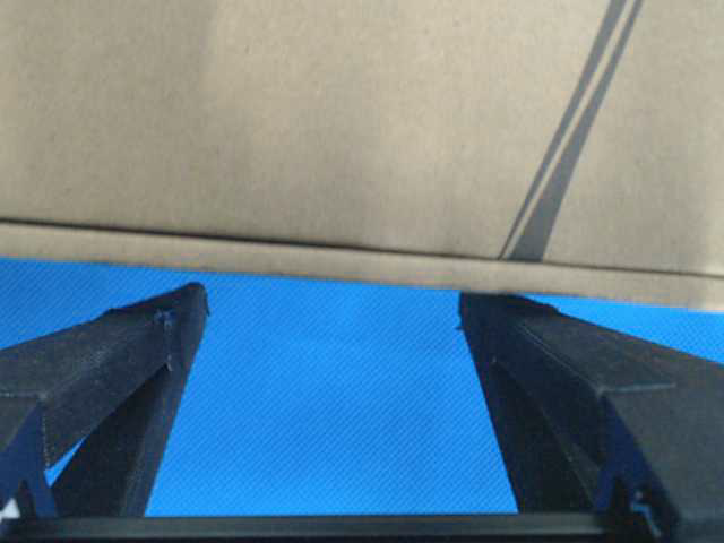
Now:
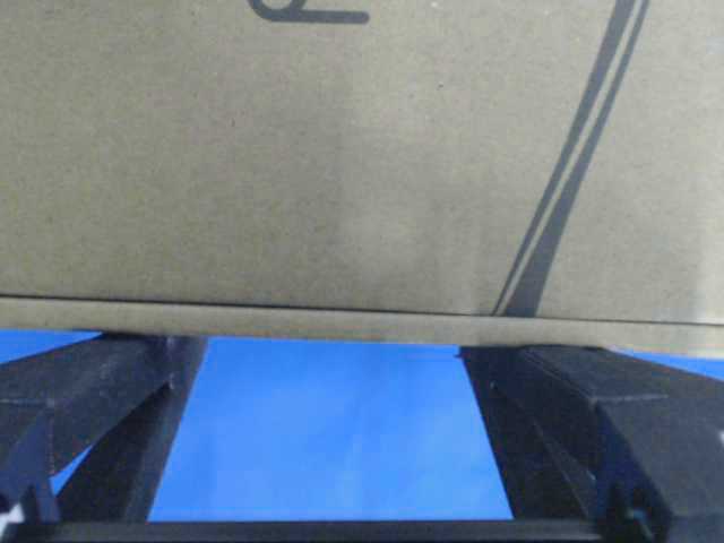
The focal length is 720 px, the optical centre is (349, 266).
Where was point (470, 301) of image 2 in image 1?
moved
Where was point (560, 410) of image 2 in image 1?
on the gripper
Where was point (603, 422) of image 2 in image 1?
on the gripper
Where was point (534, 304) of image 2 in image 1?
moved
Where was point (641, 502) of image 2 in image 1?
on the gripper
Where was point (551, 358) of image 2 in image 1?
on the gripper
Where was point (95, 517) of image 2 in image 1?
on the gripper
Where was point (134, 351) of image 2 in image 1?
on the gripper
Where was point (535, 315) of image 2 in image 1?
moved
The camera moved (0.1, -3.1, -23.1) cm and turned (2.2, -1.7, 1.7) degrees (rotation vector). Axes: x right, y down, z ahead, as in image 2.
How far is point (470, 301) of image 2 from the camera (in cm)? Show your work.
Match in image 1: it moved, so can't triangulate
Depth ≈ 11.5 cm
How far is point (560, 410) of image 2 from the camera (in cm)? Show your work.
Match in image 1: it moves with the camera, so can't triangulate
Depth ≈ 10.4 cm
